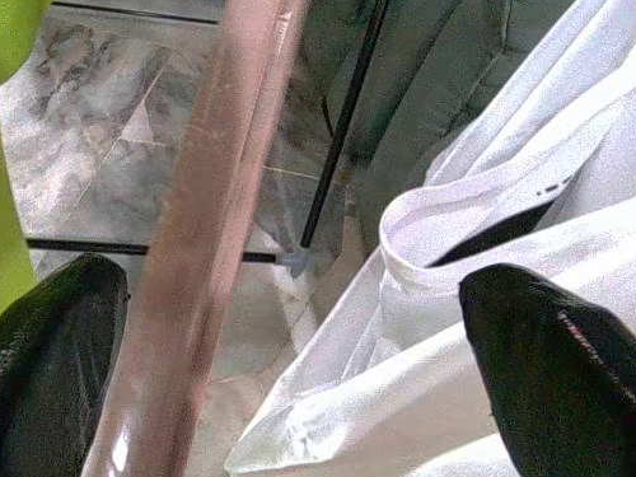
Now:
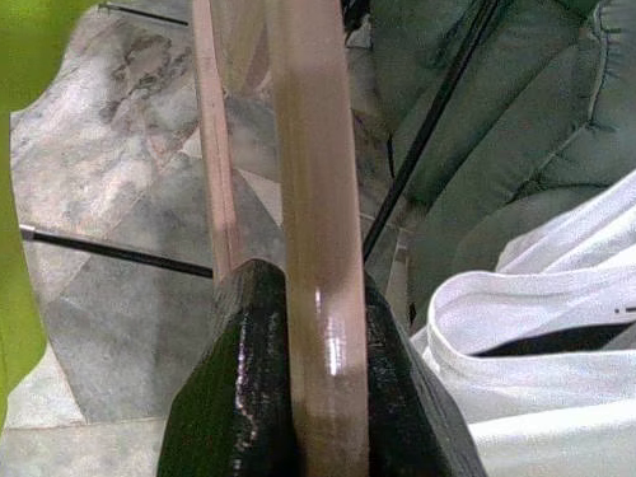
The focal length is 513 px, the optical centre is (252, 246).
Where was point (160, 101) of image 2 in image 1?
[91, 90]
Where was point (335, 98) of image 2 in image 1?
moved
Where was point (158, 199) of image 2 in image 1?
[105, 187]
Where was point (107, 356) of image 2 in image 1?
hidden
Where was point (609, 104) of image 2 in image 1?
[520, 28]
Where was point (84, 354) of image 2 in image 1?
hidden
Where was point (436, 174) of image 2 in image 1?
[373, 125]
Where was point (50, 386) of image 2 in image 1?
hidden
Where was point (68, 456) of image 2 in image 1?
hidden
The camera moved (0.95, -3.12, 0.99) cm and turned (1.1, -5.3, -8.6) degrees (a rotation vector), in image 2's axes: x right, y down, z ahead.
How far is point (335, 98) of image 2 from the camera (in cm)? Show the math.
Match in image 1: it moved, so can't triangulate
Depth by eye ≈ 6.3 cm
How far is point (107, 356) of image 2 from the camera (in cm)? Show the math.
Match in image 1: hidden, so can't triangulate
Depth by eye ≈ 73.2 cm
